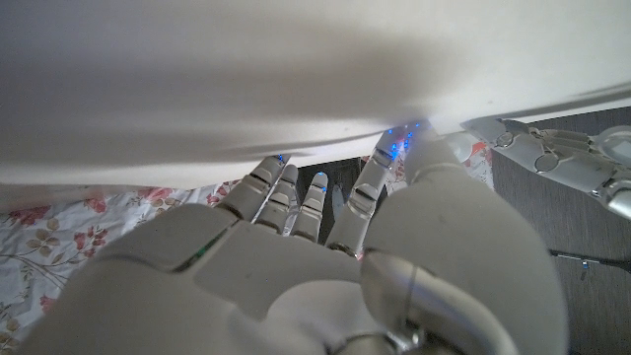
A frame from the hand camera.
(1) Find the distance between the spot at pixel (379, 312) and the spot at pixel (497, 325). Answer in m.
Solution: 0.023 m
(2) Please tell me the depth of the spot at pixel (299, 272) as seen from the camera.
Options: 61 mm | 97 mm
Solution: 61 mm
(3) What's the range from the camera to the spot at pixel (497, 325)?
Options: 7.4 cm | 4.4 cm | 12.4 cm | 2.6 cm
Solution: 4.4 cm
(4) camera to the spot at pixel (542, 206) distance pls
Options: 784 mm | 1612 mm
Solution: 1612 mm
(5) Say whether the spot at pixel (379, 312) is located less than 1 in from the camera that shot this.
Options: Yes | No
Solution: No
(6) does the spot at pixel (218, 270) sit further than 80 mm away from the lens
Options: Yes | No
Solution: No
